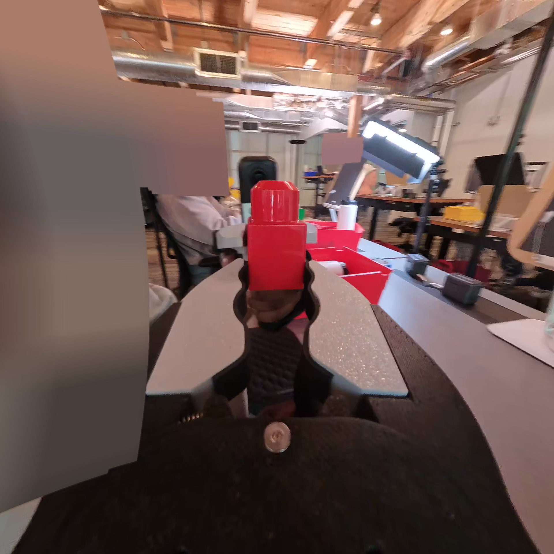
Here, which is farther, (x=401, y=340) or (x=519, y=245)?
(x=519, y=245)

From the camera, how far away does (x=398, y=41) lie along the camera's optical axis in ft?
12.178

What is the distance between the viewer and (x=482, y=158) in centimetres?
159.0

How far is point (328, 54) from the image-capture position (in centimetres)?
428.9

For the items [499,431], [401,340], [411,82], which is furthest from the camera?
[411,82]

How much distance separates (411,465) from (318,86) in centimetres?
551.3

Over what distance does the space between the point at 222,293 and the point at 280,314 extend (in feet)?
0.473

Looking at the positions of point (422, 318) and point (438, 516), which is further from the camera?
point (422, 318)

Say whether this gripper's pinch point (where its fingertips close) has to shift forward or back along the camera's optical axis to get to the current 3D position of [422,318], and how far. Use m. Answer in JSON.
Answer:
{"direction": "forward", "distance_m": 0.392}

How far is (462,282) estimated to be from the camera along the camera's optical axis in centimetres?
59.2

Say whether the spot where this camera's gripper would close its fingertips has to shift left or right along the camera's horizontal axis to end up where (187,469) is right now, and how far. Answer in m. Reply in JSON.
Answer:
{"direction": "left", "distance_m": 0.017}

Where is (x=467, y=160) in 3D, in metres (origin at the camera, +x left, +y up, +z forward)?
(-3.775, 2.312, 4.603)

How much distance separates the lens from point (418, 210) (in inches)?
97.01

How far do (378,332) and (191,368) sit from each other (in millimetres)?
62

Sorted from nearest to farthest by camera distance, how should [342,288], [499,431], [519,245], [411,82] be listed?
[342,288] → [499,431] → [519,245] → [411,82]

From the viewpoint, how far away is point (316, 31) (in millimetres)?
3828

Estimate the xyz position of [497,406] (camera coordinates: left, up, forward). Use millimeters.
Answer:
(-310, -181, 326)

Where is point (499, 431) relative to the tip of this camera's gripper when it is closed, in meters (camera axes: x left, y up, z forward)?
(-0.279, -0.203, 0.147)

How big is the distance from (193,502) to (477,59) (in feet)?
19.292

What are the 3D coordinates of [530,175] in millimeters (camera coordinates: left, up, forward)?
(-2490, 1002, 2283)

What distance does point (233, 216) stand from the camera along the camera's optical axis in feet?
3.571

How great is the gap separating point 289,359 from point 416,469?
34.6 centimetres

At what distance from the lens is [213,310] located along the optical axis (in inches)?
3.53

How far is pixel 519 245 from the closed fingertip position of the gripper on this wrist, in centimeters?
60.5

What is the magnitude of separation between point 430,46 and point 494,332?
6.158 meters

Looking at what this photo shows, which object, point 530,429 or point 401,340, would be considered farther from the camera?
point 530,429

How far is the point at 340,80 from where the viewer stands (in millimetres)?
4268
